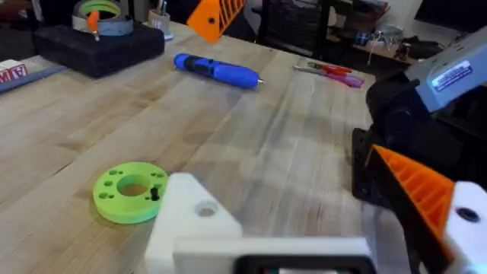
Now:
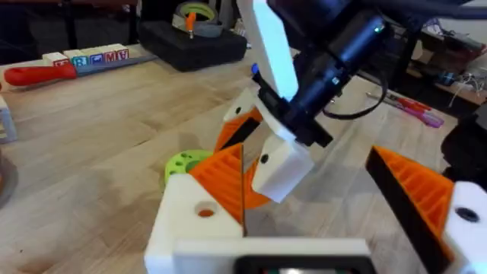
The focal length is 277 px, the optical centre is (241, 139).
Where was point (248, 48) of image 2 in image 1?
[167, 40]
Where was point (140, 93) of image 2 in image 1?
[49, 112]
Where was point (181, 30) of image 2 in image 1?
[85, 32]
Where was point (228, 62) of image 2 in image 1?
[148, 59]
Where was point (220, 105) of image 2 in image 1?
[147, 107]
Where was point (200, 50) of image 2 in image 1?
[112, 51]
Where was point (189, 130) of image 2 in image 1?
[115, 142]
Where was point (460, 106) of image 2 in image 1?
[377, 62]
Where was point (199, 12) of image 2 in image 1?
[102, 9]
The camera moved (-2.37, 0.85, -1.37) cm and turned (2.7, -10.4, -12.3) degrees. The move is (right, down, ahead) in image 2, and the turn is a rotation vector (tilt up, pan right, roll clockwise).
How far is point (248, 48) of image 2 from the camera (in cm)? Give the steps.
Same point in image 1: (167, 40)
Lens distortion: small
Corrected for the turn = (167, 40) rotated by (-2.7, 10.4, 12.3) degrees = (240, 49)
Parallax in x = 240 − 248 = -8 px, too small to triangulate
Estimated depth ≈ 87.3 cm
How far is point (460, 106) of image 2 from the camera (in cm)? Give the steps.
Same point in image 1: (377, 62)
Lens distortion: small
Corrected for the turn = (377, 62) rotated by (-2.7, 10.4, 12.3) degrees = (458, 107)
Parallax in x = 458 − 460 = -2 px, too small to triangulate
Estimated depth ≈ 167.8 cm
